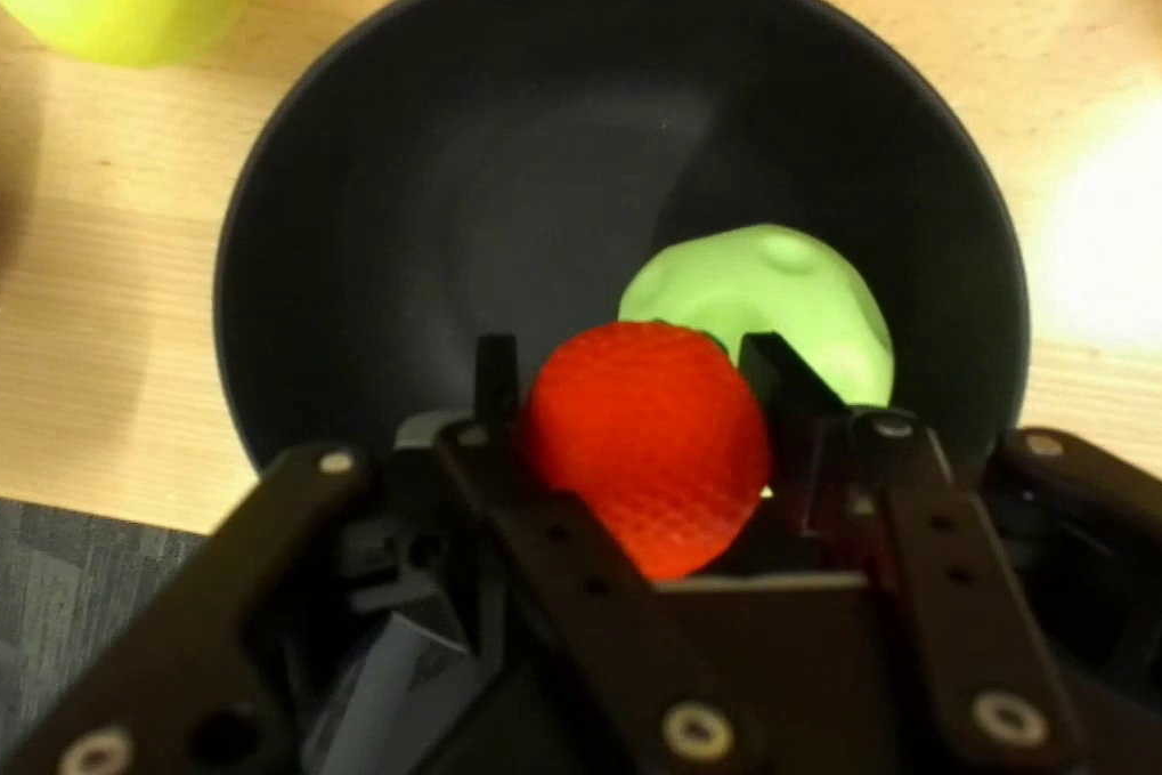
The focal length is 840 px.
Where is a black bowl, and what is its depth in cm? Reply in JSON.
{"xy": [585, 109], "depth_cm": 20.9}
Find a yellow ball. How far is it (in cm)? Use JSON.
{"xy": [129, 8], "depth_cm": 17.1}
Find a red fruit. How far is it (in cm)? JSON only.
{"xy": [641, 419], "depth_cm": 13.0}
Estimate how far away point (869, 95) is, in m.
0.154
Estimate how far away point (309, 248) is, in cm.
20.2
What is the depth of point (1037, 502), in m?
0.114
